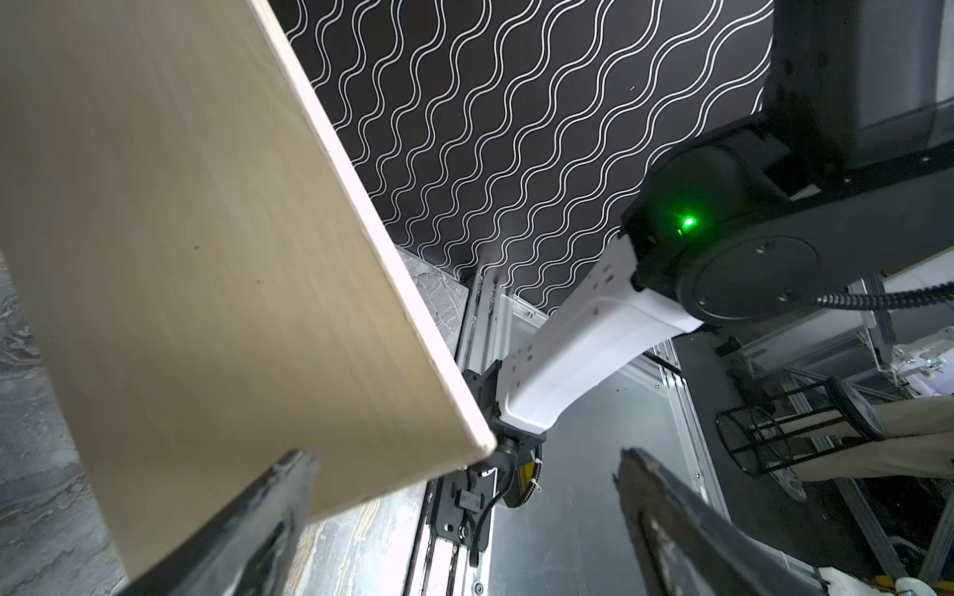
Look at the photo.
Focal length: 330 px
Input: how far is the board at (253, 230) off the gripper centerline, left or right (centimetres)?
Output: left by 8.9
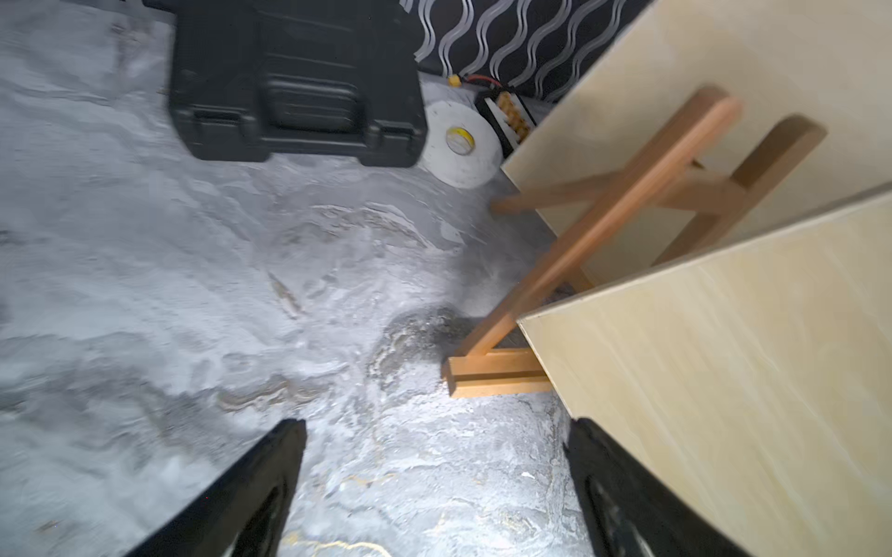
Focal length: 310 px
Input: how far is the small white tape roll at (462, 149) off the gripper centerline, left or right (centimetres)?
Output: right by 3.1
